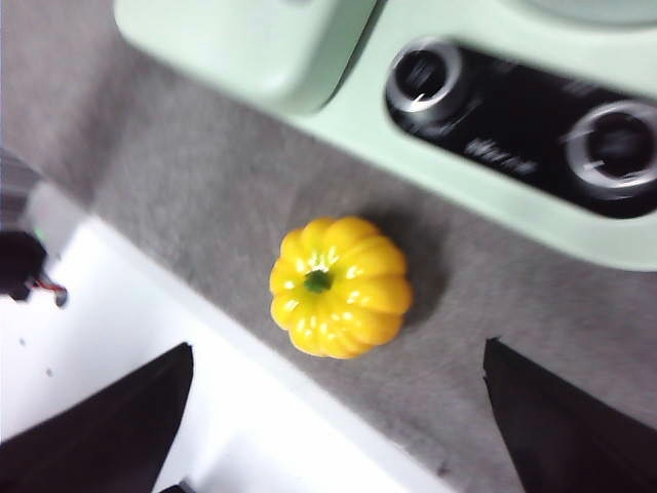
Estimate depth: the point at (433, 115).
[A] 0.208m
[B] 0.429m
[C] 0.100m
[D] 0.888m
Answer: A
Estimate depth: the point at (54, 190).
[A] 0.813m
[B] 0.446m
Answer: B
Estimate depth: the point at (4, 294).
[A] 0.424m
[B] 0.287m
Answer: A
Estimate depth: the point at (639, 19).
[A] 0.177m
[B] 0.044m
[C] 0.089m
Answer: A
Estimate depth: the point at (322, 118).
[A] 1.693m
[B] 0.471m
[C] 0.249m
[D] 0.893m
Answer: C
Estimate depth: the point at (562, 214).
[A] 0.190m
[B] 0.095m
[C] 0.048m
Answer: A
